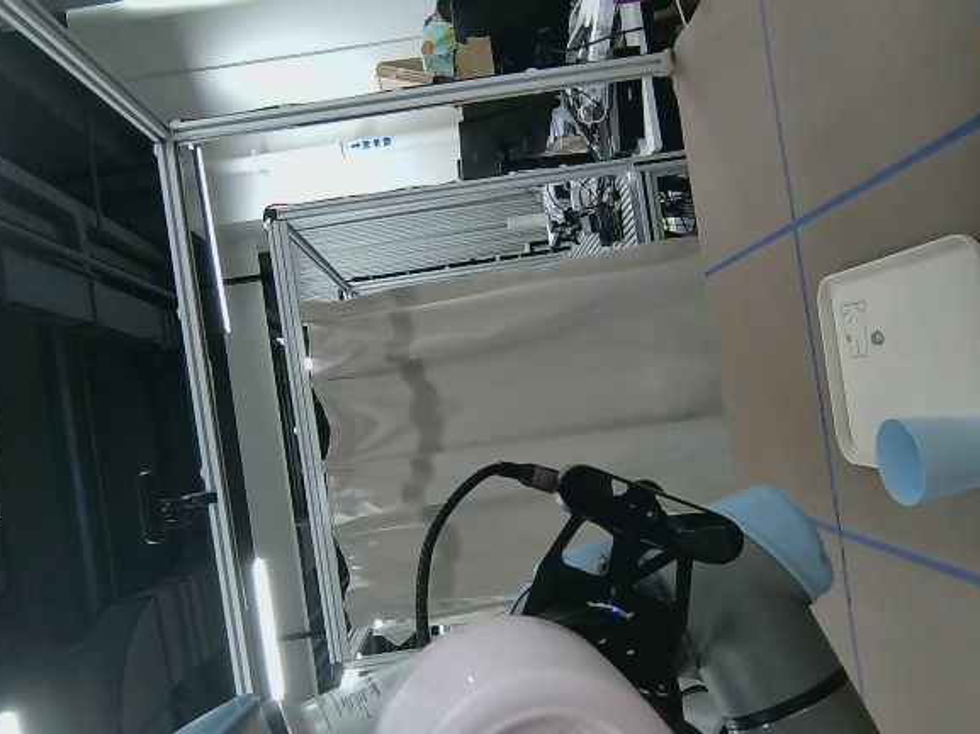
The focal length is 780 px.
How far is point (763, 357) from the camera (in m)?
1.184
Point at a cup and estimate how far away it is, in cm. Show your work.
Pixel: (931, 457)
Edge pixels: (939, 417), (944, 497)
Size in the image = sqrt((944 - 939)^2 + (497 - 417)^2) = 80 px
Physical size ≈ 6.7 cm
Depth = focal length * physical size / size in the image = 780 * 6.7 / 80 = 65.3 cm
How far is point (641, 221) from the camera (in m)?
2.014
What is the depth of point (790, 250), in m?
1.032
